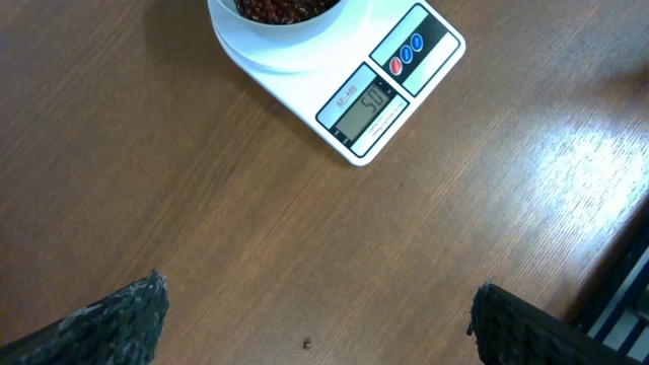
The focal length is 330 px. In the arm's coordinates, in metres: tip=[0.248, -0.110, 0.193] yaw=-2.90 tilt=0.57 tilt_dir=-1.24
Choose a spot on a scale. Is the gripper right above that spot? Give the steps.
Scale: at (355, 74)
Going straight down, the gripper lands at: (336, 245)
Error right in the image ≈ 0.017 m
Error up in the image ≈ 0.149 m
Image right, in the arm's axes = (cos(yaw), sin(yaw)) = (cos(-2.90), sin(-2.90)) = (-0.971, -0.239)
Image up, in the arm's axes = (-sin(yaw), cos(yaw)) = (0.239, -0.971)
Move = error right × image right + error up × image up = 0.017 × (-0.971, -0.239) + 0.149 × (0.239, -0.971) = (0.019, -0.149) m
New position = tip + move = (0.248, -0.110) + (0.019, -0.149) = (0.267, -0.259) m
Length of the move = √(0.019² + (-0.149)²) = 0.150 m
Lined up (within 0.02 m)? 0.150 ≥ 0.02, so no
